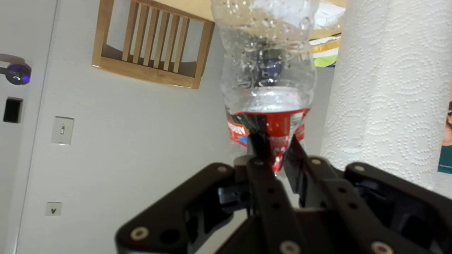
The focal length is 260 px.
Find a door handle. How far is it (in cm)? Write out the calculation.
Position in the image: (18, 73)
Edges: (15, 64), (15, 84)
Apparent span = 84 - 64 = 20 px
True span ≈ 8.4 cm
Distance from the camera = focal length · true span / apparent span = 260 · 8.4 / 20 = 109.2 cm
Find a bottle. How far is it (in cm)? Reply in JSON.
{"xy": [267, 82], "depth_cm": 14.7}
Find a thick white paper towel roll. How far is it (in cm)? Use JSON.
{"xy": [390, 95], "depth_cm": 29.0}
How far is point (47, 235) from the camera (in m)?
1.09
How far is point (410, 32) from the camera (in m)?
0.28
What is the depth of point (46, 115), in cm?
105.5
